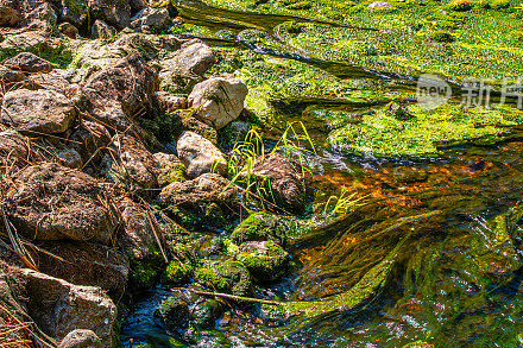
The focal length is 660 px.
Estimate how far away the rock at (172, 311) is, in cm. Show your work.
Edge pixels: (154, 313), (190, 313)
True span ≈ 11.2 cm
Apparent span = 190 - 154 = 36 px
Distance = focal length * true span / apparent span = 660 * 11.2 / 36 = 205.3 cm
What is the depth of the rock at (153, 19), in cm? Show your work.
Edge pixels: (131, 20), (171, 21)
True span ≈ 25.0 cm
Apparent span = sqrt((171 - 131)^2 + (21 - 20)^2) = 40 px
Distance = focal length * true span / apparent span = 660 * 25.0 / 40 = 412.5 cm
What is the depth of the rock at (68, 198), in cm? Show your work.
Edge pixels: (8, 215), (114, 215)
True span ≈ 34.9 cm
Apparent span = 114 - 8 = 106 px
Distance = focal length * true span / apparent span = 660 * 34.9 / 106 = 217.3 cm
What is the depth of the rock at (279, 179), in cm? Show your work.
Edge pixels: (259, 158), (303, 210)
True span ≈ 27.3 cm
Apparent span = sqrt((303 - 259)^2 + (210 - 158)^2) = 68 px
Distance = focal length * true span / apparent span = 660 * 27.3 / 68 = 265.0 cm
